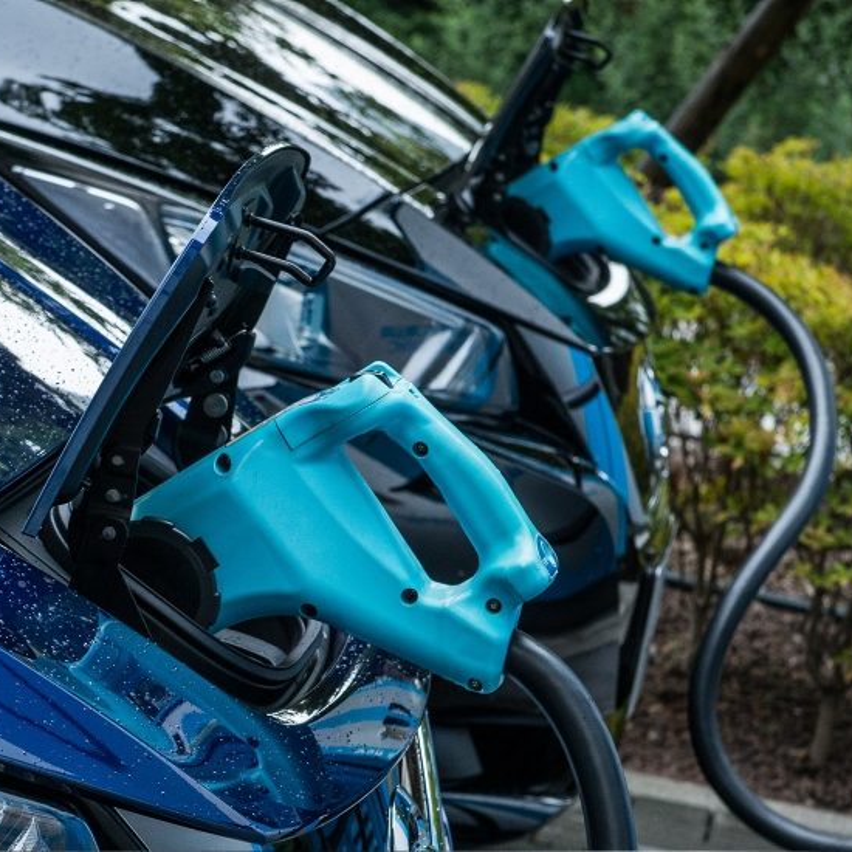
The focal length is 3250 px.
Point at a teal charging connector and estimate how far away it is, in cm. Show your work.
Pixel: (352, 539)
Opposite edges: (185, 470), (542, 590)
Apparent size = √((542 - 185)² + (590 - 470)²) = 377 px
Actual size ≈ 23.0 cm
Distance = focal length · actual size / apparent size = 3250 · 23.0 / 377 = 198.3 cm
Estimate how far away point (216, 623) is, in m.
2.01
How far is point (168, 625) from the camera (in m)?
1.99
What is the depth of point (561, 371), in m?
2.92
